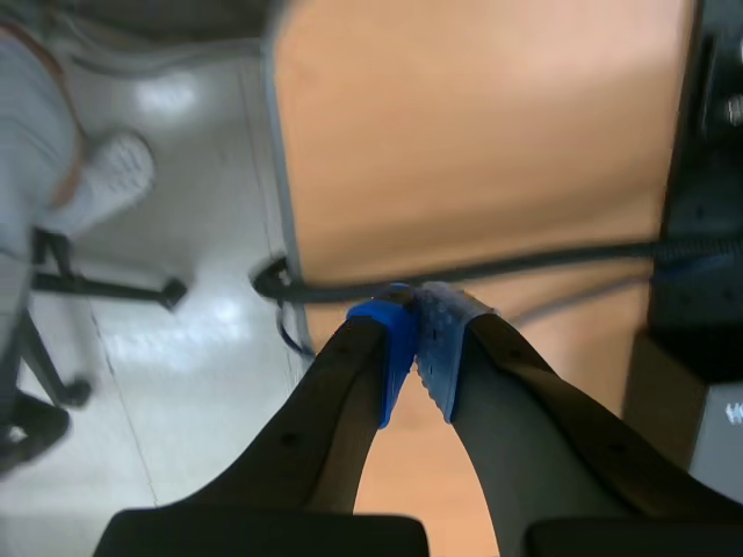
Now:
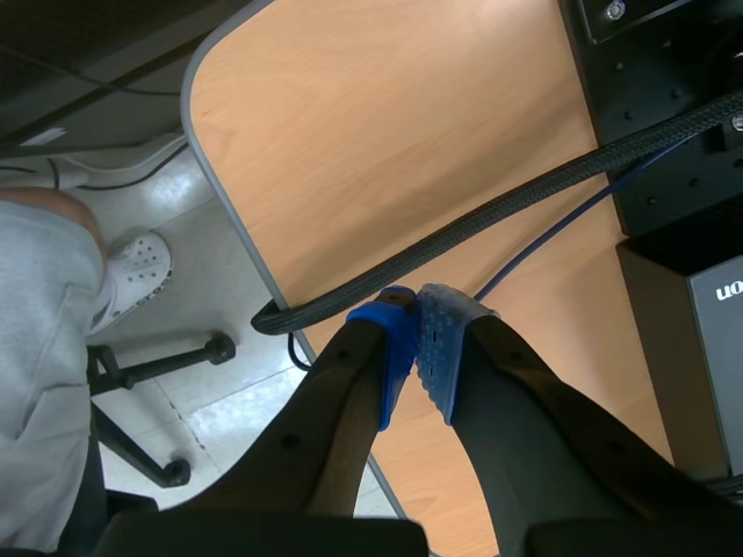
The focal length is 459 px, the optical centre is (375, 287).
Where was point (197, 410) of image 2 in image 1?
[120, 333]
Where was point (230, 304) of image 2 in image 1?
[192, 238]
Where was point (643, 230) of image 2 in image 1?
[668, 327]
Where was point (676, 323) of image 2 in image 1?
[670, 423]
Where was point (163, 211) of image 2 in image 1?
[153, 116]
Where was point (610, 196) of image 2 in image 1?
[647, 283]
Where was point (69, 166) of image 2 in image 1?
[66, 30]
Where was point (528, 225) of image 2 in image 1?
[565, 282]
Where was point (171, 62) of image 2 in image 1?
out of view
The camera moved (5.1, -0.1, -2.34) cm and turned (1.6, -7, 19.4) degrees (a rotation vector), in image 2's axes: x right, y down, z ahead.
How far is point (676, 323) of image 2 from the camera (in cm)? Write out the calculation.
In image 1: (670, 423)
Lens distortion: small
With the camera's turn undone = (670, 423) rotated by (-1.6, 7, -19.4) degrees = (793, 324)
Parallax in x = 793 − 676 = 117 px
Pixels from centre = 793 − 375 = 418 px
Depth = (focal length × move right − pixels from centre × move ahead) ÷ parallax = (459 × 5.1 − 418 × (-2.34)) ÷ 117 = (2340.9 − (-978.12)) ÷ 117 = 3319.02 ÷ 117 = 28.4 cm
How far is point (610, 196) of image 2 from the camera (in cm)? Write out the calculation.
In image 1: (647, 283)
Lens distortion: small
With the camera's turn undone = (647, 283) rotated by (-1.6, 7, -19.4) degrees = (711, 188)
Parallax in x = 711 − 610 = 101 px
Pixels from centre = 711 − 375 = 336 px
Depth = (focal length × move right − pixels from centre × move ahead) ÷ parallax = (459 × 5.1 − 336 × (-2.34)) ÷ 101 = (2340.9 − (-786.24)) ÷ 101 = 3127.14 ÷ 101 = 31.0 cm
